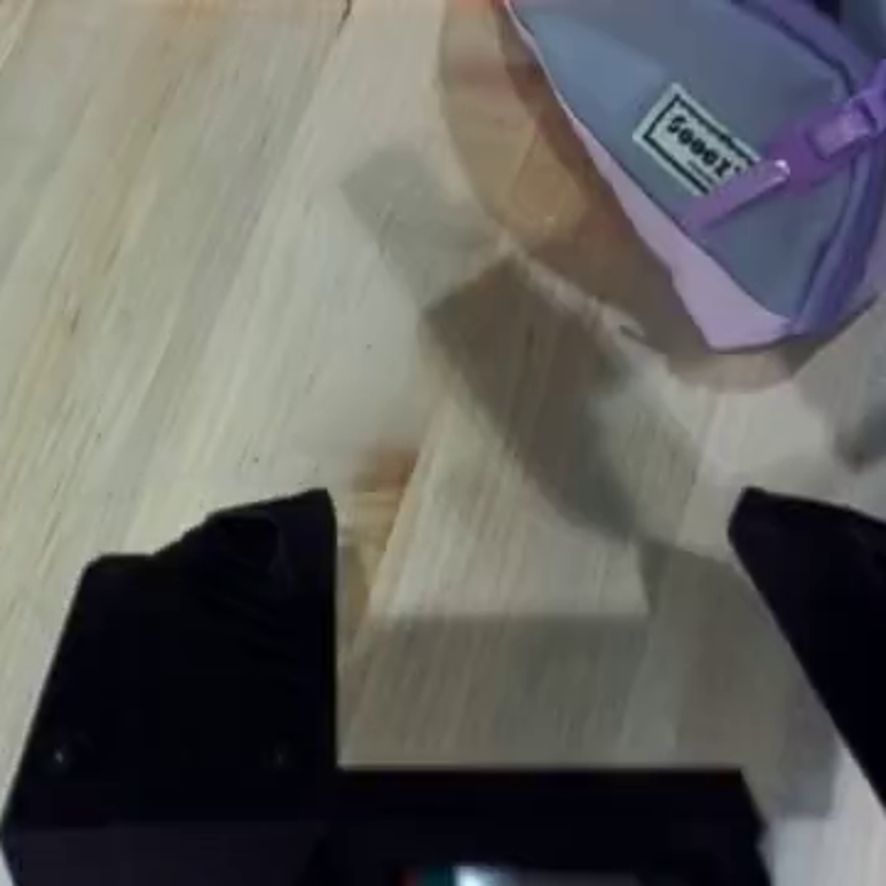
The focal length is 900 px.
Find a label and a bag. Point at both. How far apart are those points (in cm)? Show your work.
Label: at (690, 143), depth ≈ 27.8 cm
Bag: at (734, 99), depth ≈ 26.3 cm
Gap in the image plane ≈ 1.0 cm
Depth gap = 27.8 - 26.3 = 1.5 cm
Total distance = √(gap in the image plane² + depth gap²) = √(1.0² + 1.5²) = 1.8 cm
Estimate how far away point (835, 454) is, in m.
0.302
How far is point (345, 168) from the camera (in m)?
0.354
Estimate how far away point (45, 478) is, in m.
0.338
